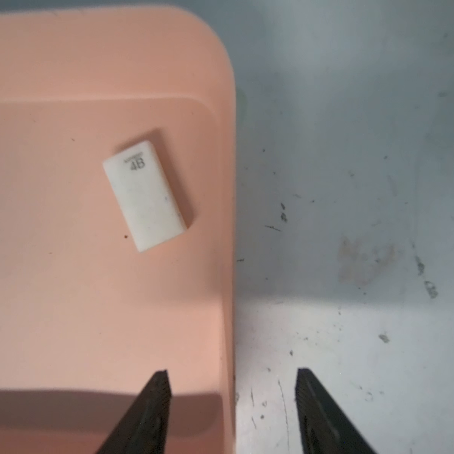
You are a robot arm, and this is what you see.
The white eraser at <146, 195>, left or right of the fingertips, and how much? Tell me briefly.
Answer: Maybe 0.040 m to the left.
Tool frame: the white eraser at <146, 195>'s up/down offset from the tool axis? Tell me briefly.
Answer: Offset is 0.048 m up.
Still short of the white eraser at <146, 195> after the jaws advance 0.09 m straight ahead?
Answer: no
